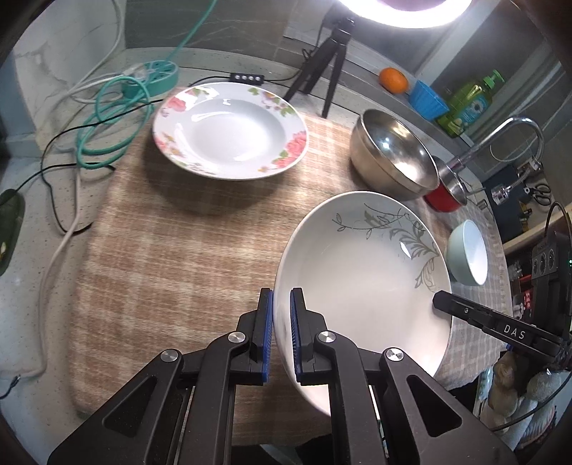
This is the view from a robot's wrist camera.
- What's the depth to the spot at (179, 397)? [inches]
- 2.2 in
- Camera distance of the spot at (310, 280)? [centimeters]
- 15.0 cm
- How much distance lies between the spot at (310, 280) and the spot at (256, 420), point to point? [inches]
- 5.4 in
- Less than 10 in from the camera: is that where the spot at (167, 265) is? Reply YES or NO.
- YES
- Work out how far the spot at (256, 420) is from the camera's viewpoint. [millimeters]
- 143 mm
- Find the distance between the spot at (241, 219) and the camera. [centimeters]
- 20.9 cm
